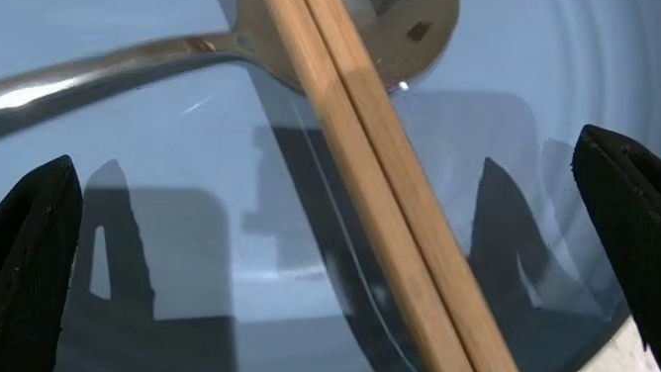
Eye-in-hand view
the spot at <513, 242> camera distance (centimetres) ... 15.0
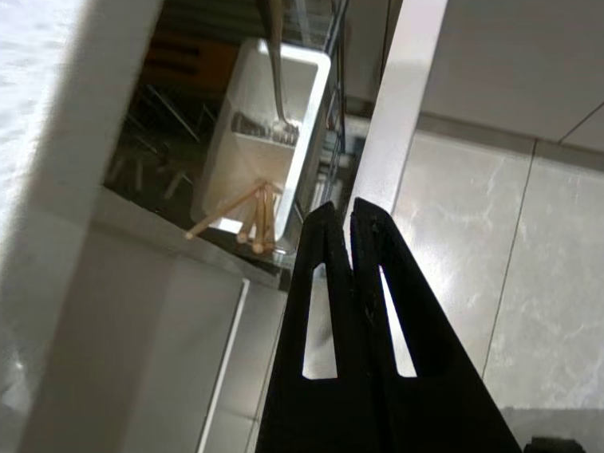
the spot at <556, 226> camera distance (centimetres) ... 94.3
